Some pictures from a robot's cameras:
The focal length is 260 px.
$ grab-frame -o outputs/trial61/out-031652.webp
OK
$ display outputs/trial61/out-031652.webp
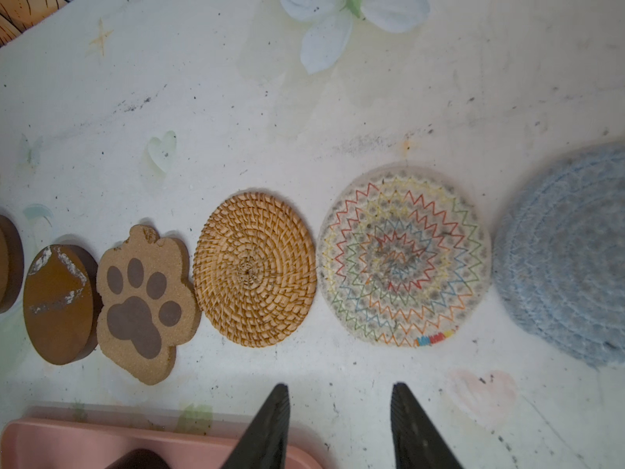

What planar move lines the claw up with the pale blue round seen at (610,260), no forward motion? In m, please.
For the TCP to aim directly at the pale blue round seen at (610,260), the required in-plane correction is 0.136m right and 0.024m up.
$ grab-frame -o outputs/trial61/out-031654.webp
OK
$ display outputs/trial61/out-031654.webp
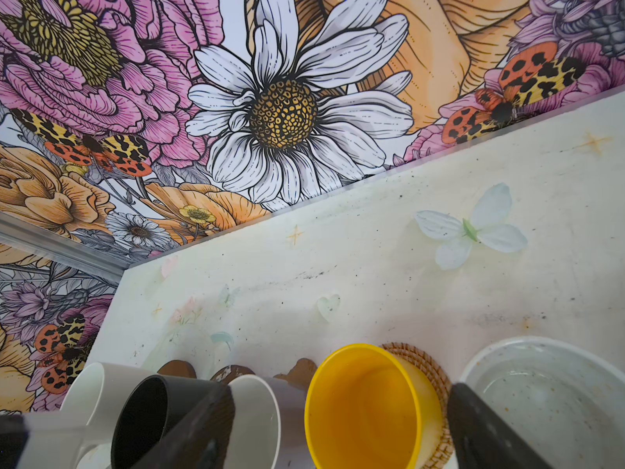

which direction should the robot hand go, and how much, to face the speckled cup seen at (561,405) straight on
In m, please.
To aim the arm at the speckled cup seen at (561,405), jog it 0.164m right and 0.095m down.
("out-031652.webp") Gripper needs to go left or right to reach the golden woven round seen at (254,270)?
With the gripper as reference, the golden woven round seen at (254,270) sits to the left.
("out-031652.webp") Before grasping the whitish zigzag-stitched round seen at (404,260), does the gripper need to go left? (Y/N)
N
